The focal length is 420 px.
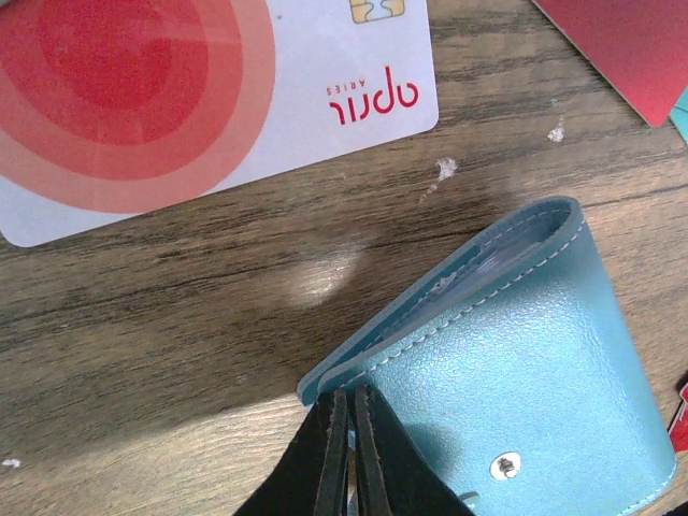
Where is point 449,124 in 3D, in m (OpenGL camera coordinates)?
(0.023, 0.031, -0.095)

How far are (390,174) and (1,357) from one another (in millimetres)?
84

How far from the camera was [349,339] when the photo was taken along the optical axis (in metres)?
0.102

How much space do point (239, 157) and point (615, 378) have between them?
0.105 metres

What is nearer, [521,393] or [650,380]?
[521,393]

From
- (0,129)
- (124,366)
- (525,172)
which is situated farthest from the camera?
(525,172)

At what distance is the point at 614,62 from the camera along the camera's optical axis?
0.340 feet

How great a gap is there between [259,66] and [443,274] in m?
0.060

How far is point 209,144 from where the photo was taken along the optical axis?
0.077m

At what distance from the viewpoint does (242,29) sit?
2.88 inches

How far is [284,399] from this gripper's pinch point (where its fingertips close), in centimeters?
1.8

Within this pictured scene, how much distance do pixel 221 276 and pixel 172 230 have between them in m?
0.014

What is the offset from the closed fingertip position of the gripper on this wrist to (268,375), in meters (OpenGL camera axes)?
(-0.020, 0.008, -0.005)

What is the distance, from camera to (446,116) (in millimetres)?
94

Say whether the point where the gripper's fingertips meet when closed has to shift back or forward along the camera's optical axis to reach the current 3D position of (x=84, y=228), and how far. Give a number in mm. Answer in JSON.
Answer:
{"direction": "back", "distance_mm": 20}

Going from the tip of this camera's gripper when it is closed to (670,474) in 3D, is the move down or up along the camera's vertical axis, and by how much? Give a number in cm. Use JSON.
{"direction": "down", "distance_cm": 3.1}

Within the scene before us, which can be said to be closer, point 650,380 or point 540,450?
point 540,450

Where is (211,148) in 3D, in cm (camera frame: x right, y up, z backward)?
(-2.5, 2.1, -7.8)

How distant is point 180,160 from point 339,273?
0.041m

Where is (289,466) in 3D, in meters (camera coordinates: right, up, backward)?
(-0.009, -0.030, -0.061)

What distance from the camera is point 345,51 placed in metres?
0.081

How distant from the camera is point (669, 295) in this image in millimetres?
149

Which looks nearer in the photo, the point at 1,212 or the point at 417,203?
the point at 1,212

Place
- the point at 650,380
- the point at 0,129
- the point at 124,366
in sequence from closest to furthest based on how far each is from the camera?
the point at 0,129 < the point at 124,366 < the point at 650,380

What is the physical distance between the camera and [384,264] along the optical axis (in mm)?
101

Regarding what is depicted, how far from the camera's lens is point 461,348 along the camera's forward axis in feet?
0.302

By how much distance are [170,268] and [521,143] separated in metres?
0.086
